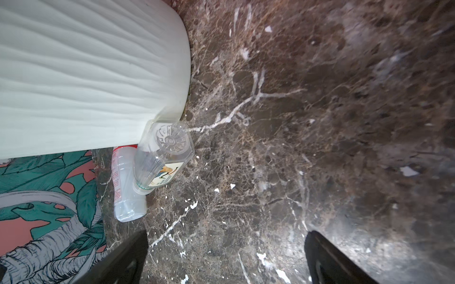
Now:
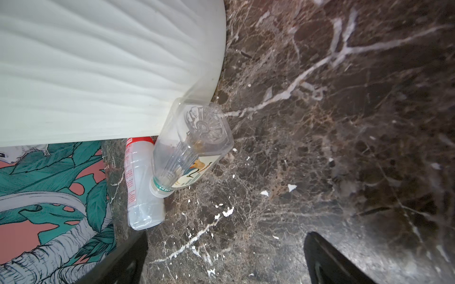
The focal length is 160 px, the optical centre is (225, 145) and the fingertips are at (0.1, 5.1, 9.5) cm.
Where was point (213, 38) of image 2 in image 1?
[178, 73]
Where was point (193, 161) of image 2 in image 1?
[161, 167]
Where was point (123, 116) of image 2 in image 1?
[108, 133]
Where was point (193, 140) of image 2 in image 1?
[161, 152]
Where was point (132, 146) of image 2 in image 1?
[118, 151]
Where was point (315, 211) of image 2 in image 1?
[245, 202]
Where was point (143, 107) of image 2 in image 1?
[123, 126]
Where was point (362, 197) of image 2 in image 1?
[269, 192]
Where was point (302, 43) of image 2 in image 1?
[237, 84]
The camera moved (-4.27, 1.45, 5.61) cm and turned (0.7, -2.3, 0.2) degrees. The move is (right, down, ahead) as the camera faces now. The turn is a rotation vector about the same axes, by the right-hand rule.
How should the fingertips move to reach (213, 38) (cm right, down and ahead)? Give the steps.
In image 1: (178, 73)
Lens distortion: small
With the camera's turn undone = (178, 73) rotated by (-0.7, 2.3, -0.2) degrees = (185, 76)
Shift in y = 76 - 38 = 38 px
Pixels from centre = 76 - 145 = -69 px
Depth = (focal length * move down - pixels from centre * move ahead) / shift = (160 * 1.45 - (-69) * 5.61) / 38 = (232 - (-387.09)) / 38 = 619.09 / 38 = 16.3 cm
Right of the camera ~ -1.2 cm
Down from the camera ~ -10.2 cm
Offset = (right, down, depth) - fingertips = (-1.2, -10.2, 16.3) - (0.1, 5.1, 9.5) = (-1.3, -15.3, 6.8) cm
Between the fingers? no
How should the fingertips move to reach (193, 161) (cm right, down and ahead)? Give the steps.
In image 1: (161, 167)
Lens distortion: small
With the camera's turn undone = (161, 167) rotated by (-0.7, 2.3, -0.2) degrees = (168, 169)
Shift in x = 168 - 193 = -25 px
Pixels from centre = 168 - 225 = -57 px
Depth = (focal length * move right - pixels from centre * move ahead) / shift = (160 * (-4.27) - (-57) * 5.61) / (-25) = (-683.2 - (-319.77)) / (-25) = -363.43 / (-25) = 14.5 cm
Right of the camera = (x - centre x) * depth / focal length = (193 - 225) * 14.5 / 160 = -2.9 cm
Down from the camera = (y - centre y) * depth / focal length = (161 - 145) * 14.5 / 160 = 1.4 cm
Offset = (right, down, depth) - fingertips = (-2.9, 1.4, 14.5) - (0.1, 5.1, 9.5) = (-3.0, -3.7, 5.0) cm
Between the fingers? no
